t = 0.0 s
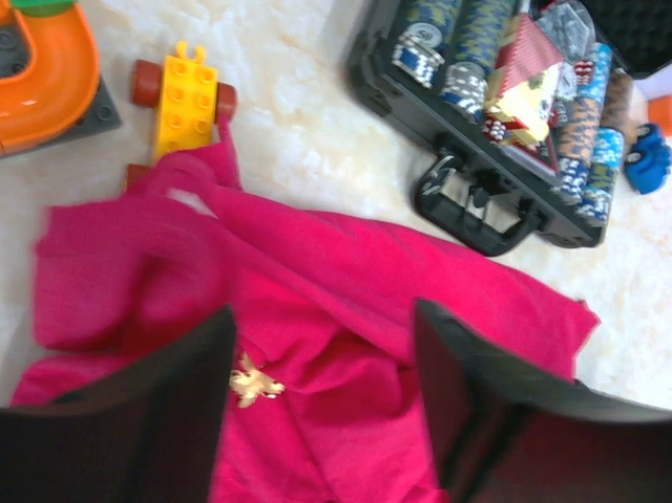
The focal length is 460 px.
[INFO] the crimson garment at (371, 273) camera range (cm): 34.0
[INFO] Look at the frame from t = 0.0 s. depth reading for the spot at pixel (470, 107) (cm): 35.4
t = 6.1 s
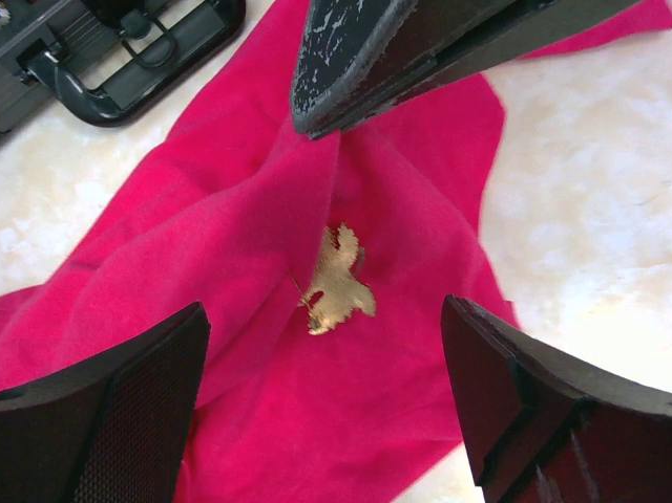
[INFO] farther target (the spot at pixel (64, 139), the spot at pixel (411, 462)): spot at pixel (64, 139)
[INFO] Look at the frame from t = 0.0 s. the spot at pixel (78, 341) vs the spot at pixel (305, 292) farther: spot at pixel (305, 292)
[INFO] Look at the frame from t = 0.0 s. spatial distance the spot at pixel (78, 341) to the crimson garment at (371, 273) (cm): 19.6
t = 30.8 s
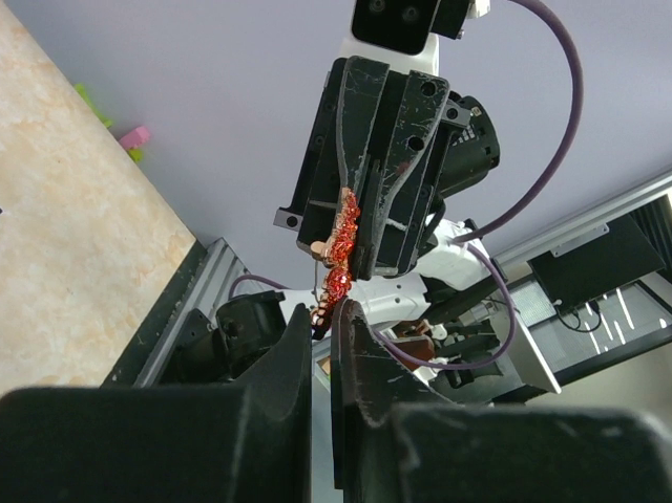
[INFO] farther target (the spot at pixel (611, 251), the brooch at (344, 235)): spot at pixel (611, 251)
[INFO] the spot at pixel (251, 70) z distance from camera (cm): 70.1
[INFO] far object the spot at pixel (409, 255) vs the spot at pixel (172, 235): spot at pixel (172, 235)
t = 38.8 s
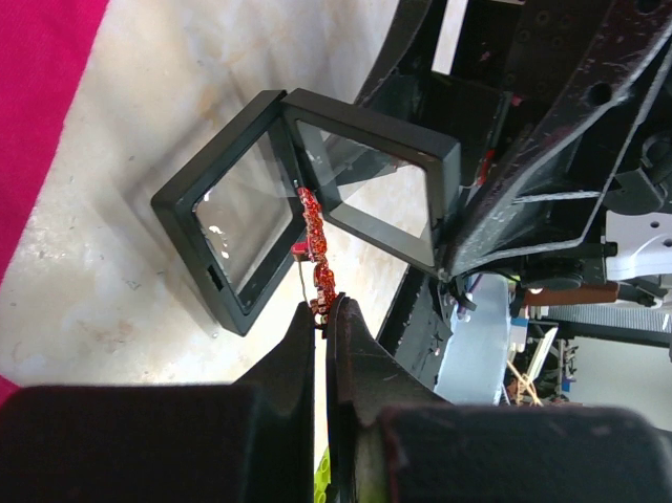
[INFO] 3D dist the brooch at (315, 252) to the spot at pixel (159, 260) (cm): 5.7
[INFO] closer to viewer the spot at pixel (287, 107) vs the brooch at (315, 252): brooch at (315, 252)
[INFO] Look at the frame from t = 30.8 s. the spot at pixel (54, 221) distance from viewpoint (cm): 49.2
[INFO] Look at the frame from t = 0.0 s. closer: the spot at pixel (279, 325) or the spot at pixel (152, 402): spot at pixel (152, 402)
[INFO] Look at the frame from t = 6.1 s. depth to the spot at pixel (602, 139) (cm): 24.9
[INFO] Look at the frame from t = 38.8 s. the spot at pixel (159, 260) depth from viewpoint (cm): 15.5
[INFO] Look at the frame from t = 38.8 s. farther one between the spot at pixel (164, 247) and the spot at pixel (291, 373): spot at pixel (164, 247)
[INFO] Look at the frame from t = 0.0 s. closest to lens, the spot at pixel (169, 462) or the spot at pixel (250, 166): spot at pixel (169, 462)
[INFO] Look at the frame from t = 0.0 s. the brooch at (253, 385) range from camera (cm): 31.1
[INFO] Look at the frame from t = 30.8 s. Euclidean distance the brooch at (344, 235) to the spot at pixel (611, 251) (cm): 88.9
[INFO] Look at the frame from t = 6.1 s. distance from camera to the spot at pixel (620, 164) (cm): 24.4
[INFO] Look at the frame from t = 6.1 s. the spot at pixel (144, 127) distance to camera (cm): 30.0
